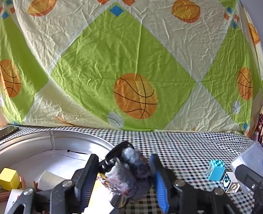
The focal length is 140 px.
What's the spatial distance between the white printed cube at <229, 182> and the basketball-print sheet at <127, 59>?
roughly 44.2 cm
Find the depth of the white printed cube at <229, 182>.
roughly 19.4 cm
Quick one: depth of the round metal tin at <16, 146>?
roughly 21.6 cm
